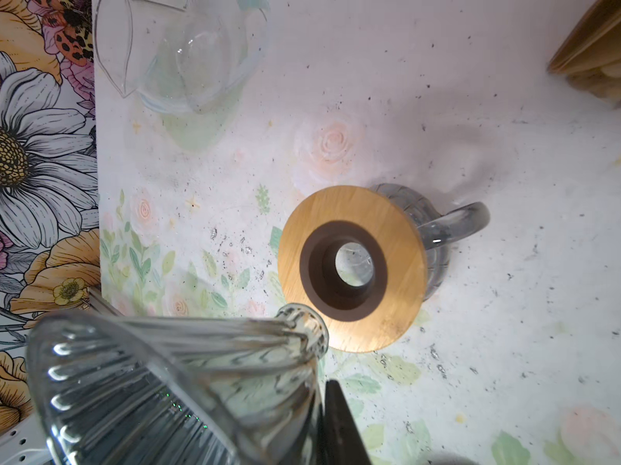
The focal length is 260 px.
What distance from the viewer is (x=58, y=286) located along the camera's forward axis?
59.7 cm

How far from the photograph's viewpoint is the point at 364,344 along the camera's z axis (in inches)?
6.27

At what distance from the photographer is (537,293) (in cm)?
19.9

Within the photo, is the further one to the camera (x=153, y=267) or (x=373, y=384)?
(x=153, y=267)

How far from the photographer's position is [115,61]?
1.575ft

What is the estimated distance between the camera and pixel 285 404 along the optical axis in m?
0.073

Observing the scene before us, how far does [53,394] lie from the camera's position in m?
0.081

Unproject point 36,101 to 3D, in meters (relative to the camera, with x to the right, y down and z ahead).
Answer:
(-0.517, -0.232, 0.514)

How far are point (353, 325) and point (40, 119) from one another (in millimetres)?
707

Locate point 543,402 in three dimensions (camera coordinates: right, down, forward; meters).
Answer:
(0.189, 0.128, 0.201)

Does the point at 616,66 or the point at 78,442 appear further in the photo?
the point at 616,66

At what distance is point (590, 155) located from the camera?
0.179m

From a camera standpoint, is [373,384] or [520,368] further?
[373,384]

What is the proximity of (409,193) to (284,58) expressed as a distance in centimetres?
20.4

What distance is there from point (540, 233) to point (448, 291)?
0.080 m

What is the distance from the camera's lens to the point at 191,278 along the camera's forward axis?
1.403 feet

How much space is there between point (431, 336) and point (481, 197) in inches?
4.95

